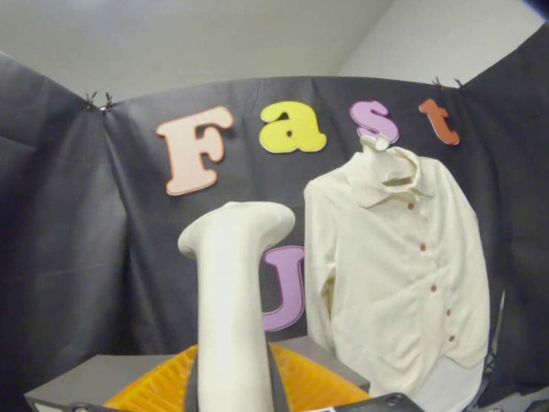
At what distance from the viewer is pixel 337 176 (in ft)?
1.826

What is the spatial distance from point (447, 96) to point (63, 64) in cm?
257.9

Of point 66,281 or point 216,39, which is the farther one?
point 216,39

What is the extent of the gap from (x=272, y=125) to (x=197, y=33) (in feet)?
5.019

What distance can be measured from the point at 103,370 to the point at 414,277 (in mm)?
650

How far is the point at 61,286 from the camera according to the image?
489 millimetres

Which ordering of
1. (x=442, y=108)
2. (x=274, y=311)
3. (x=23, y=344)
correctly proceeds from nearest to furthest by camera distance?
(x=23, y=344) < (x=274, y=311) < (x=442, y=108)

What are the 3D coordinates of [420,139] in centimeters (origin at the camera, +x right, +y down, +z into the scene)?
(63.6, -33.2, 104.0)

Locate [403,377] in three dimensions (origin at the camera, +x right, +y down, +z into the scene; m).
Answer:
(0.261, 0.357, 0.380)

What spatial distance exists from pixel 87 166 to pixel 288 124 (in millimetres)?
710

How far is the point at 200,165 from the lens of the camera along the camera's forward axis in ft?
2.836

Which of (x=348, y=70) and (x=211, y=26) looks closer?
(x=211, y=26)

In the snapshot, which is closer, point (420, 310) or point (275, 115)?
point (420, 310)

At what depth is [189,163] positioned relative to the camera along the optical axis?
2.825 ft

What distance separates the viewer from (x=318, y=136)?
970mm

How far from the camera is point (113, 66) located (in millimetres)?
1638

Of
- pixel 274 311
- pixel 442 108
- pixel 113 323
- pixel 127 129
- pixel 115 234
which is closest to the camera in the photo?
pixel 113 323

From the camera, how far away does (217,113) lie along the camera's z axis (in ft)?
3.024

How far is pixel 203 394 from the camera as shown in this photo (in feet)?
0.257

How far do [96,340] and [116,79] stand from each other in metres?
2.153

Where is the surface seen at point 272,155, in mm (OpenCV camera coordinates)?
(-3, -197, 917)

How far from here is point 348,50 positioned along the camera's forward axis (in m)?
2.332

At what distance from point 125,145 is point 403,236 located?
2.950 feet
